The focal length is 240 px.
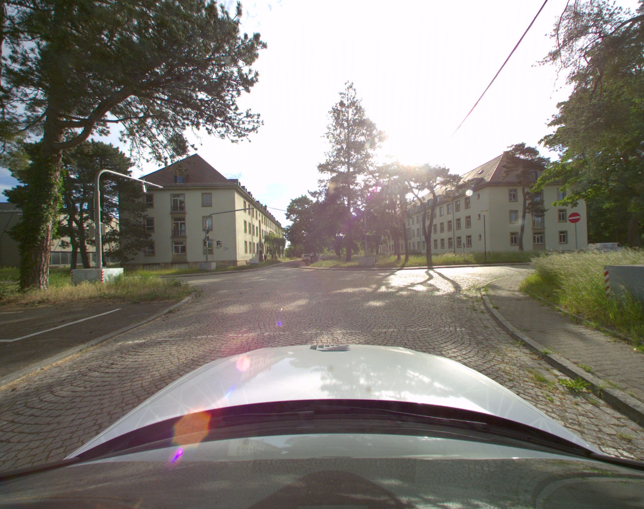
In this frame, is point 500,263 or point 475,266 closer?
point 475,266

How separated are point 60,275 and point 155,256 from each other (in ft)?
84.2

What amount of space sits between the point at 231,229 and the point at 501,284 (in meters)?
33.9

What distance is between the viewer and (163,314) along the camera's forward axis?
673cm

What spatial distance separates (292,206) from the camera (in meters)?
47.0

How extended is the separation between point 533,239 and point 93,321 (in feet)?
169

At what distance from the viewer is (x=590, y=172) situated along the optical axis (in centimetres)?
759

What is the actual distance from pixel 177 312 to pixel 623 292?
395 inches

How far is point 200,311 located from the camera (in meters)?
7.03

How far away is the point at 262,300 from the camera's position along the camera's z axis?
8.17m

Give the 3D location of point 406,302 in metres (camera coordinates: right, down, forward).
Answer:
(2.46, 1.49, 7.38)

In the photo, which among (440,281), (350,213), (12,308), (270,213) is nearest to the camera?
(12,308)

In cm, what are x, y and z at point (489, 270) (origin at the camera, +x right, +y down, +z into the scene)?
(1201, 130, 1777)

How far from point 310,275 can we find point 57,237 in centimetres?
1293

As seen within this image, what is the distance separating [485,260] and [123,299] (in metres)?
28.8

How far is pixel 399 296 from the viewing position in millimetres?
8646

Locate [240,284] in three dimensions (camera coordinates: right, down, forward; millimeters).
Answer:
(-4831, 1734, 13598)

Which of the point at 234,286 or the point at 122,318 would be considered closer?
the point at 122,318

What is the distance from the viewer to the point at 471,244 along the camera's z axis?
4370cm

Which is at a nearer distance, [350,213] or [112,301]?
[112,301]

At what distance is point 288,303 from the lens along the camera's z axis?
761 centimetres

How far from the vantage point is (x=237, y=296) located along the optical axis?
31.0ft

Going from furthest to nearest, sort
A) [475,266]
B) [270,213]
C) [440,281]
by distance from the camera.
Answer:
[270,213] → [475,266] → [440,281]
